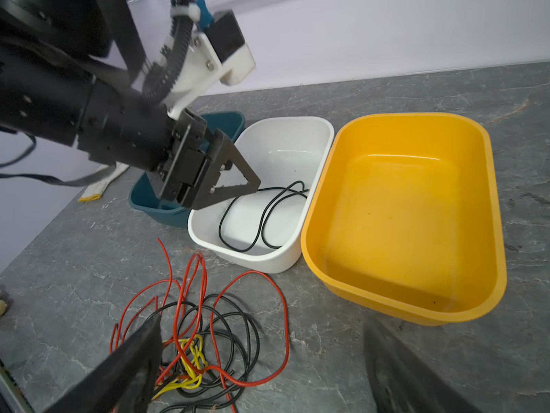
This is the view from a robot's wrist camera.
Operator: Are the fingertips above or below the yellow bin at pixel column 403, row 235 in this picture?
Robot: Below.
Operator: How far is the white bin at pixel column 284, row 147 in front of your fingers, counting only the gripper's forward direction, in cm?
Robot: Approx. 36.4 cm.
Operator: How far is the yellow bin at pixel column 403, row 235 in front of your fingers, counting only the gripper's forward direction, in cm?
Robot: Approx. 16.6 cm.
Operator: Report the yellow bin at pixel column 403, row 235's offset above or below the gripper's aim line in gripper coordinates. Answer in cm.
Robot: Down: 7.6 cm.
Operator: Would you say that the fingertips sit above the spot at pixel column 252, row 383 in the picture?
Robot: Yes.
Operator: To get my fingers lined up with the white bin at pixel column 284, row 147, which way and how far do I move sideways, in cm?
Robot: Right: 4.7 cm.
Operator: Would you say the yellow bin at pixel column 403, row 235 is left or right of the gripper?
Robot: Right.
